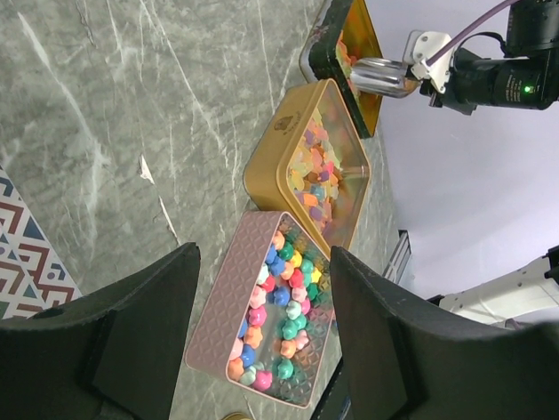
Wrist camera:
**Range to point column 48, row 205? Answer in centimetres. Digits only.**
22.4

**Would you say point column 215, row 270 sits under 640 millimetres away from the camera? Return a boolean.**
True

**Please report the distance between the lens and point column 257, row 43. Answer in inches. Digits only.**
16.0

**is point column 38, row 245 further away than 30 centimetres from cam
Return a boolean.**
False

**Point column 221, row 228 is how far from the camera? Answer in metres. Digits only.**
0.356

